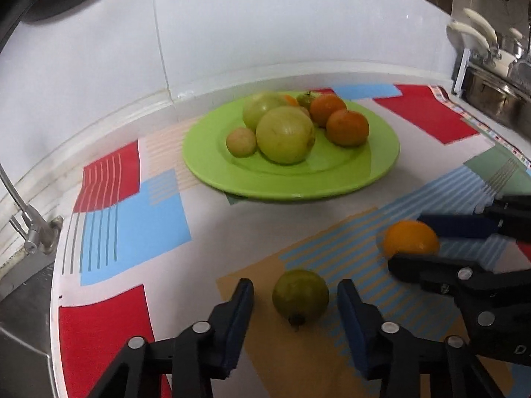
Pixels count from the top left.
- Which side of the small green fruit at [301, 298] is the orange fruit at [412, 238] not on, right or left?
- Left
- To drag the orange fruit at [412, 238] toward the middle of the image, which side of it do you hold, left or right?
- Left
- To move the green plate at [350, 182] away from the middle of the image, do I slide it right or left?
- Right
